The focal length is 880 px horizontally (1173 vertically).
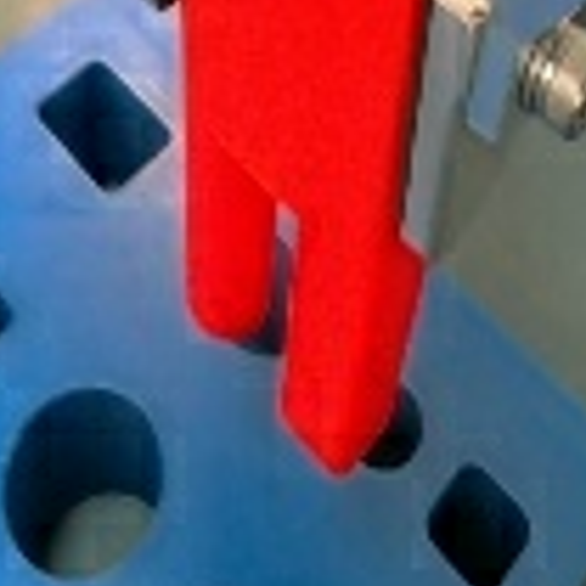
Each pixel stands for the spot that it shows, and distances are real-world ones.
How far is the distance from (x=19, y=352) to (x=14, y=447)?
23 mm

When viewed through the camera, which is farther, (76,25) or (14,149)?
(76,25)

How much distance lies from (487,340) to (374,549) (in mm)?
62

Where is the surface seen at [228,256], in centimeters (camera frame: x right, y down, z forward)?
(-1.4, -0.6, 18.2)

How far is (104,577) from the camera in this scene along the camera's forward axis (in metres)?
0.226

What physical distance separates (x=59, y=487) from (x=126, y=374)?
43 millimetres

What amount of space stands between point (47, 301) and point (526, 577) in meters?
0.148

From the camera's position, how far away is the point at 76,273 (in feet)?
0.881

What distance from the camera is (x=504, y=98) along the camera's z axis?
0.111 m

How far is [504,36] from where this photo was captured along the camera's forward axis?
106 millimetres

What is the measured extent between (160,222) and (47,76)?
67 millimetres

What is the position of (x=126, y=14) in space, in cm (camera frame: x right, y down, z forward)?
(-6.2, -7.8, 32.1)

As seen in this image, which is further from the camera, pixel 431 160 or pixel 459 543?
pixel 459 543

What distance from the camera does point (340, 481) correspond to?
0.792 ft

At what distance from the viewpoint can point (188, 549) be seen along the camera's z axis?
9.07 inches

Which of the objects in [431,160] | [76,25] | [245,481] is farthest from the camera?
[76,25]

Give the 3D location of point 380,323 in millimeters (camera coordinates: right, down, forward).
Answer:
(15, 4, 155)

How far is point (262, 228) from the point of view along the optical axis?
0.180 meters

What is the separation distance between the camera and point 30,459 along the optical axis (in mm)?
252

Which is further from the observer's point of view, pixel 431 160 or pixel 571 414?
pixel 571 414

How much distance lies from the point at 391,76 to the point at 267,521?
0.137 m

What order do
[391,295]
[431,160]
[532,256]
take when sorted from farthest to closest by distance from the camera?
[532,256], [391,295], [431,160]

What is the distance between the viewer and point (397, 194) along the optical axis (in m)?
0.133
